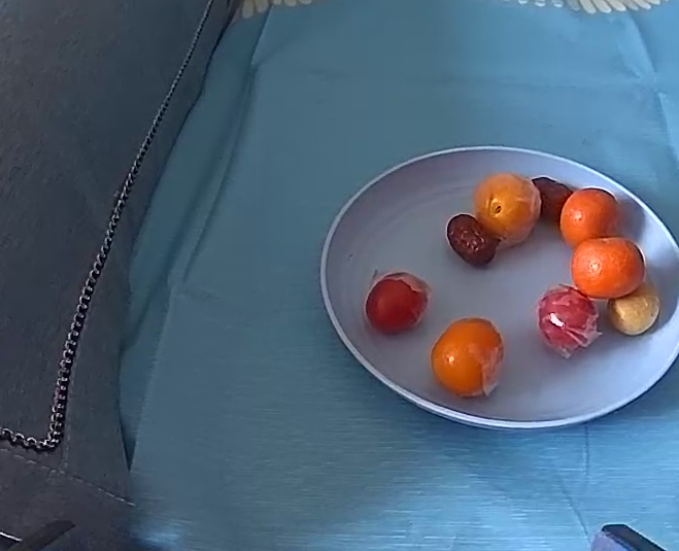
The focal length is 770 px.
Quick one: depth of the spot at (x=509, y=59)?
0.563 m
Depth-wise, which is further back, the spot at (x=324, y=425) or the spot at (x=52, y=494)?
the spot at (x=324, y=425)
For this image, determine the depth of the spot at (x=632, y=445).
0.345 m
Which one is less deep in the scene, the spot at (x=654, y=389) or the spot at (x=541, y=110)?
the spot at (x=654, y=389)
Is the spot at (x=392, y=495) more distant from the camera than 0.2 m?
yes
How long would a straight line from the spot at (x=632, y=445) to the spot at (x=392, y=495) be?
0.119 m
